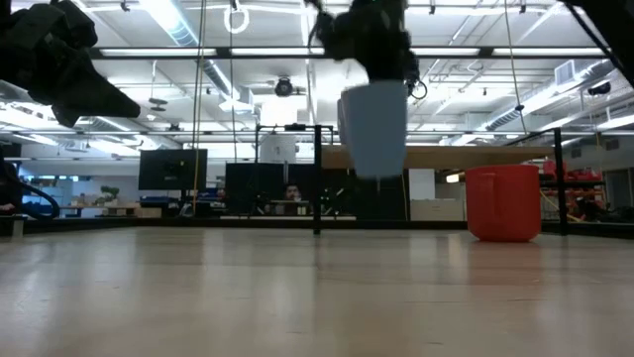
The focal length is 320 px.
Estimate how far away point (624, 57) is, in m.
0.399
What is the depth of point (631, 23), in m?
0.375
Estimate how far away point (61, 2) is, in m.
0.363
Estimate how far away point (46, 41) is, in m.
0.292
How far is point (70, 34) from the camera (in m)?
0.372
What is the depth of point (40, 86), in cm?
36.7
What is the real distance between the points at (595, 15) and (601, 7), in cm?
1.2
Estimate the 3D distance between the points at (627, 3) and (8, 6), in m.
0.723
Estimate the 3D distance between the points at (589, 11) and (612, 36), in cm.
4.2
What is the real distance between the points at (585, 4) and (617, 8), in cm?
3.8
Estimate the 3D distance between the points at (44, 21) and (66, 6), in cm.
9.8
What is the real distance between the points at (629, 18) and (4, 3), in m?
0.718
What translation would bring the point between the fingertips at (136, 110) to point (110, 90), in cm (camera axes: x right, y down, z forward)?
-1.6, -1.8, -2.4
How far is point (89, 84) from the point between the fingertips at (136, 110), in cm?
5.2
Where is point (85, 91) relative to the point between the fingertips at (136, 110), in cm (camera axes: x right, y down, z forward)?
-3.3, -1.2, -4.1
